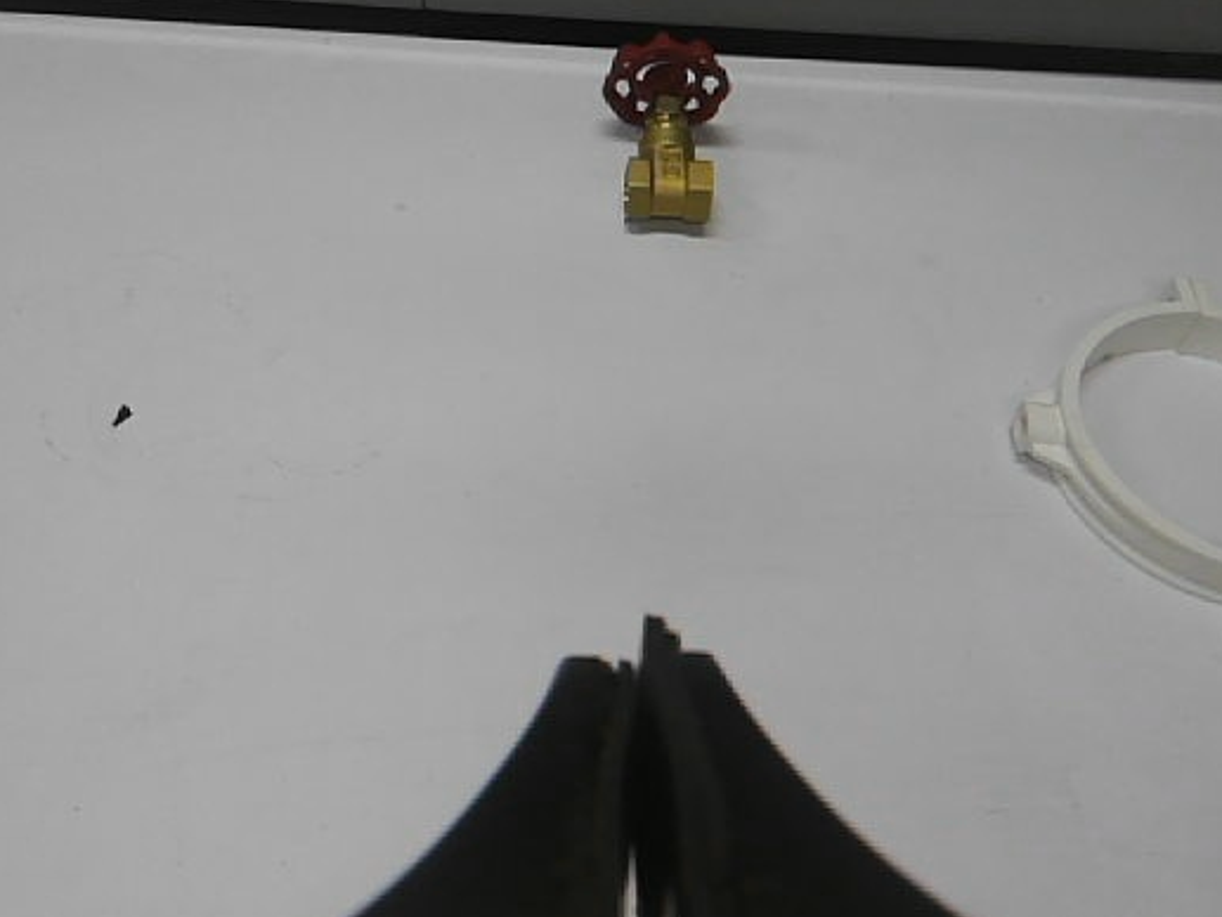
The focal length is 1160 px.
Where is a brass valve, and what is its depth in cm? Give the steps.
Position in the image: (665, 86)
Opposite edges: (657, 218), (671, 39)
Span in the image = sqrt((671 - 657)**2 + (218 - 39)**2) = 180 px
Physical span ~ 7.4 cm
Distance from the camera = focal length * physical span / span in the image = 1160 * 7.4 / 180 = 47.7 cm
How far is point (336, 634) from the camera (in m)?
0.350
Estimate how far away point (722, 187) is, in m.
0.487
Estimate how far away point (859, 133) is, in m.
0.515
